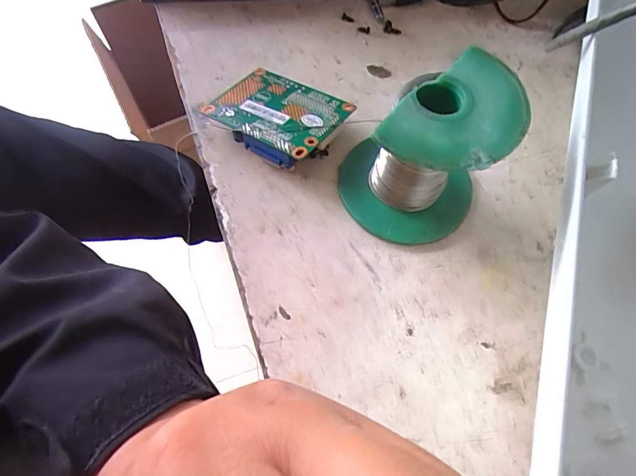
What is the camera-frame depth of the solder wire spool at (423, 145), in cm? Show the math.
Opposite edges: (515, 73), (365, 229)
True size across the view ≈ 10.0 cm
Size in pixels = √((515 − 365)² + (229 − 73)²) = 216 px
Focal length ≈ 420 px
Depth = focal length × true size ÷ size in pixels = 420 × 10.0 ÷ 216 = 19.4 cm
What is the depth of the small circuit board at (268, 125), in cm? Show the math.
Opposite edges: (203, 105), (328, 154)
True size across the view ≈ 7.4 cm
Size in pixels = √((328 − 203)² + (154 − 105)²) = 134 px
Depth = focal length × true size ÷ size in pixels = 420 × 7.4 ÷ 134 = 23.2 cm
